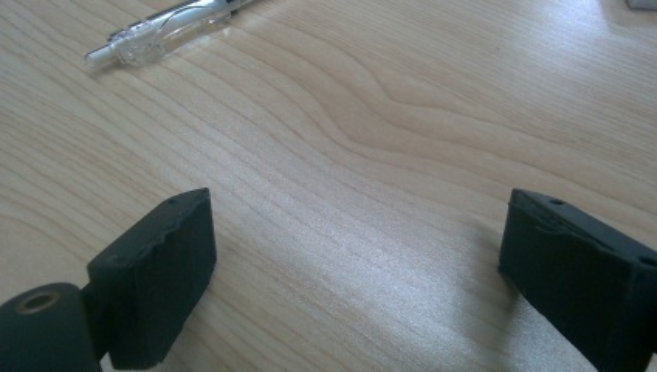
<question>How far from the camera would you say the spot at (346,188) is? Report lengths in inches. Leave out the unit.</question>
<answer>4.4</answer>
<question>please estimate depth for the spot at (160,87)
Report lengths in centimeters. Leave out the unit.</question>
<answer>13.3</answer>
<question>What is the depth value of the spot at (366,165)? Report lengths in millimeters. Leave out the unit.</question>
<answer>116</answer>
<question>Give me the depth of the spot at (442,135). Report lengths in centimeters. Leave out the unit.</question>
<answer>12.2</answer>
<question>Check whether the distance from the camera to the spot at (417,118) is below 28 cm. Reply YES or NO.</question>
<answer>YES.</answer>
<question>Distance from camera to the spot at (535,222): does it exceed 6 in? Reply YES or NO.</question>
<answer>NO.</answer>
